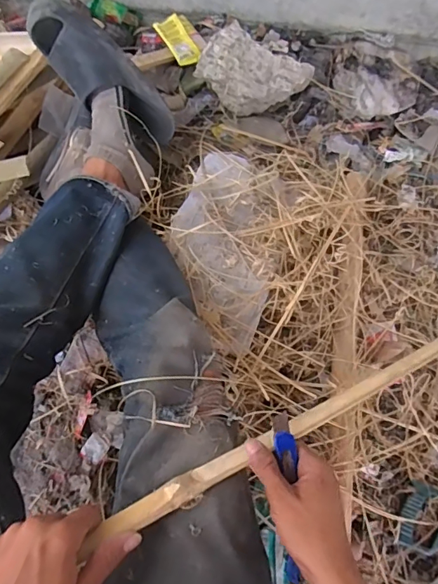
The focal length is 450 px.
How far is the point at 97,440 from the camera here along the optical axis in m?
0.674

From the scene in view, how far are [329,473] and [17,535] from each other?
0.912 ft

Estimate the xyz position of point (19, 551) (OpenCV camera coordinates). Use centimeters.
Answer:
(-15.2, 19.8, 34.1)

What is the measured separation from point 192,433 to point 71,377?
0.315 m

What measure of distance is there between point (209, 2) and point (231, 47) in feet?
0.555

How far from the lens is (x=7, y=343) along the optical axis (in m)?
0.499

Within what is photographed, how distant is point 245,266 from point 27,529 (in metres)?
0.490

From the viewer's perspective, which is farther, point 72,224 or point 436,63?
point 436,63

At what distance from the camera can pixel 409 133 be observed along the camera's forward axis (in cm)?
103.9

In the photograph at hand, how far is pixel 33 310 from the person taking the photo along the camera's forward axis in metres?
0.539

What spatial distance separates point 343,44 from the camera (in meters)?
1.047

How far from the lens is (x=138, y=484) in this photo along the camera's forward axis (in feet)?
1.471

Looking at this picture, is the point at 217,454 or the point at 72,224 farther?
the point at 72,224

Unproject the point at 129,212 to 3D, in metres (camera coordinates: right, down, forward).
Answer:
(-0.135, -0.120, 0.673)

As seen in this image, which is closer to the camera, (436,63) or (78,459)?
(78,459)

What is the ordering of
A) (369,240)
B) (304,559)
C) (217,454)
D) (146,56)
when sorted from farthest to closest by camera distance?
1. (146,56)
2. (369,240)
3. (217,454)
4. (304,559)

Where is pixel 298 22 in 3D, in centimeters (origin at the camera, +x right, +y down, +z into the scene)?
(18.8, -64.0, 106.3)

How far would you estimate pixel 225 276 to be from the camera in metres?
0.726

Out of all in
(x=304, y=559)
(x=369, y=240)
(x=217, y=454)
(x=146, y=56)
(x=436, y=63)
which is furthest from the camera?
(x=436, y=63)

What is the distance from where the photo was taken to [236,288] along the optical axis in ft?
2.376

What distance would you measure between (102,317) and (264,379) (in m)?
0.279

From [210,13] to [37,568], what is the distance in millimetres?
1118

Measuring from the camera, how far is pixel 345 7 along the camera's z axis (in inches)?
40.40
